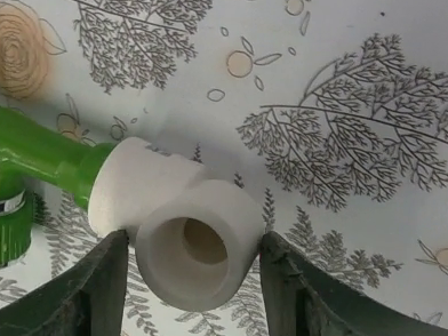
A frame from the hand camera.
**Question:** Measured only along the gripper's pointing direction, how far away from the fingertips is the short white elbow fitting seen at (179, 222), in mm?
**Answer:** ~5mm

